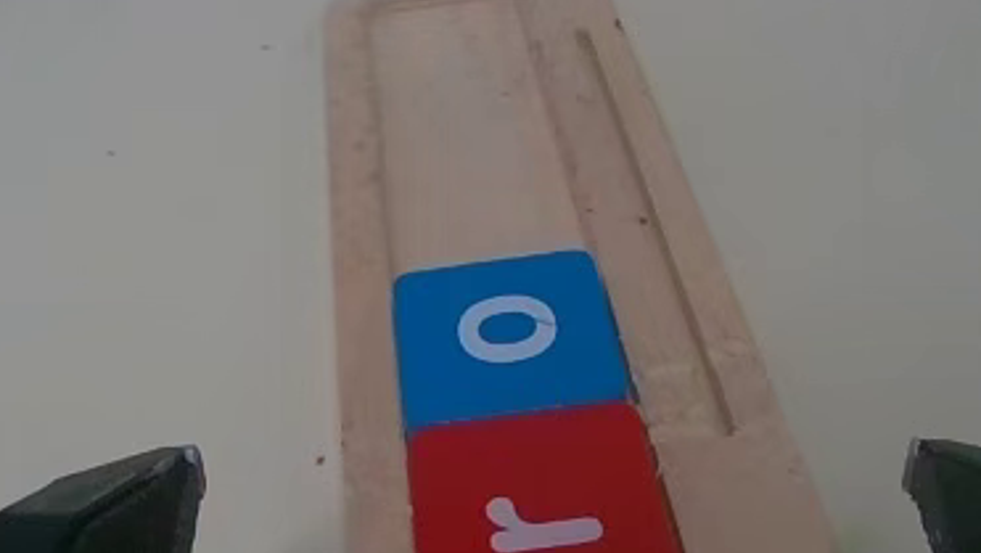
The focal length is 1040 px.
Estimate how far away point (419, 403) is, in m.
0.140
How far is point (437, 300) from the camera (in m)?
0.153
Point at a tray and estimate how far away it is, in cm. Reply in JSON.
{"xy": [522, 115], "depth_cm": 19.7}
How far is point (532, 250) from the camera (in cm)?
17.1
